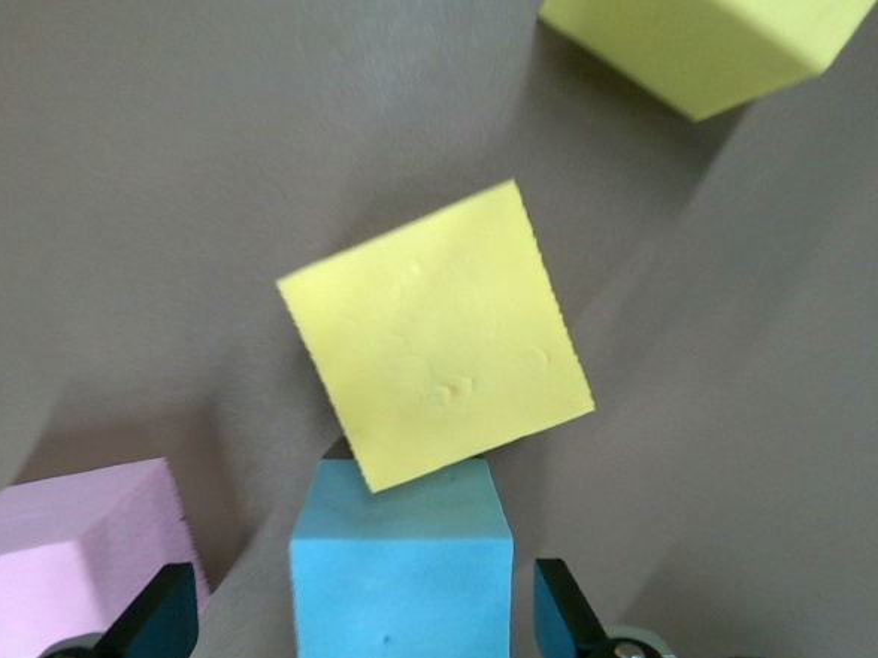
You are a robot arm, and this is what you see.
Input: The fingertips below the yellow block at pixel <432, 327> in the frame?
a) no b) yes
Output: b) yes
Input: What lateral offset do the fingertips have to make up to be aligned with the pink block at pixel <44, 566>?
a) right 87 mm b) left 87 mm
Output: b) left 87 mm
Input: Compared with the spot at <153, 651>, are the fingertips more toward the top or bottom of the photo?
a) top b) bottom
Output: a) top
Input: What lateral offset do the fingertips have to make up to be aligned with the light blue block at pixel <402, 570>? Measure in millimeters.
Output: Right 10 mm.
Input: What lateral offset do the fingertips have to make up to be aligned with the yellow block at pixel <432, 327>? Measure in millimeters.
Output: Right 17 mm.
